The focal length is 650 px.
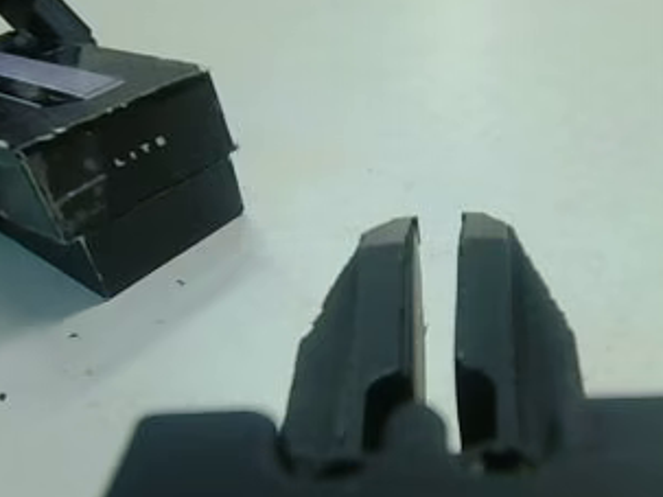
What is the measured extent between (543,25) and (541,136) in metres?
0.113

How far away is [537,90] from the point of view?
0.261 metres

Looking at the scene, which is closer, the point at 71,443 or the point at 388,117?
the point at 71,443

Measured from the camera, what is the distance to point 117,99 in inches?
6.78

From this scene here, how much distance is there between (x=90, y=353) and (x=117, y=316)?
0.043 ft

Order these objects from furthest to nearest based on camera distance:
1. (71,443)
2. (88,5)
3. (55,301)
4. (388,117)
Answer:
(88,5) > (388,117) > (55,301) > (71,443)

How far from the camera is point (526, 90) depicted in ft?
0.858

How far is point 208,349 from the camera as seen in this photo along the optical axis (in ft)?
0.544

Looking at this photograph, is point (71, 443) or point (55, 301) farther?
point (55, 301)

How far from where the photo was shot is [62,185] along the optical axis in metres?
0.166

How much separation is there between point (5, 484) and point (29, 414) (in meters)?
0.018

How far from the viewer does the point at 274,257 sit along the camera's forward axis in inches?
7.59

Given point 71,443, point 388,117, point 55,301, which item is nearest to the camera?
point 71,443

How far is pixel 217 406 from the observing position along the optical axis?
0.151 m

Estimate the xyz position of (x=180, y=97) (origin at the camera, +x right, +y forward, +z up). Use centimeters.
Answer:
(-3.9, 18.0, 4.0)

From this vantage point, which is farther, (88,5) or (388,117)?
(88,5)

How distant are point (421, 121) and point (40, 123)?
0.132m

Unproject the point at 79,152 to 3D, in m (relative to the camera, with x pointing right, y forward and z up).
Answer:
(-0.059, 0.167, 0.023)

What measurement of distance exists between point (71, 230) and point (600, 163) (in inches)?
6.41

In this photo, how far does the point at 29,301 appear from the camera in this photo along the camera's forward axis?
18.8cm

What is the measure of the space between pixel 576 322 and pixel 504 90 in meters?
0.136

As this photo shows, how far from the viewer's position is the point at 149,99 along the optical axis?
17.5 cm

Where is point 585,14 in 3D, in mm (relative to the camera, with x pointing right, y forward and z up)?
(130, 321, 121)
